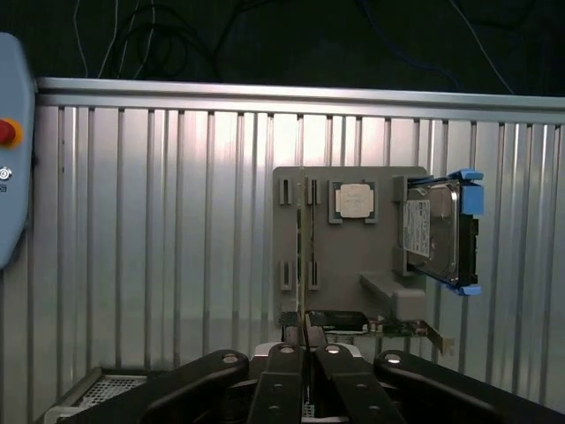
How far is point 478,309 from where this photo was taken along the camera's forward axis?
48.4 centimetres

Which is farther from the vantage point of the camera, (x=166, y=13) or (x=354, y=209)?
(x=166, y=13)

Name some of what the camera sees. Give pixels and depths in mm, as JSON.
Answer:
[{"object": "ram", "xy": [311, 239], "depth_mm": 462}]

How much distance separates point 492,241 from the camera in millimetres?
483

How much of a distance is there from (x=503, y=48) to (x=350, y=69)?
2.005 ft

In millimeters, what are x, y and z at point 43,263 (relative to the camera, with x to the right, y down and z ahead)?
(-322, 64, 466)

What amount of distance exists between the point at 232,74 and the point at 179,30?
262mm

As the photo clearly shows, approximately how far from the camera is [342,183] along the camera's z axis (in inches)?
17.87

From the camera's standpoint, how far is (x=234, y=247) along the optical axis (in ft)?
1.548

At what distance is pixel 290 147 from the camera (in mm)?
471

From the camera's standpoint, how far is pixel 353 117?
472 millimetres

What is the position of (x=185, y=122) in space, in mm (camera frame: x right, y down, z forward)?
(-129, -127, 467)

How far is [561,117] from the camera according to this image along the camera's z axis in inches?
18.99

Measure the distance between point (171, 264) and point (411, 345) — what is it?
0.350m

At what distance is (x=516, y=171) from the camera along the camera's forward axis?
483 mm

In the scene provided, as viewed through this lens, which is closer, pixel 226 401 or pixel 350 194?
pixel 226 401

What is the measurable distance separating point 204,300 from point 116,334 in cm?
12.9

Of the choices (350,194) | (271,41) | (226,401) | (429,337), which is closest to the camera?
(226,401)
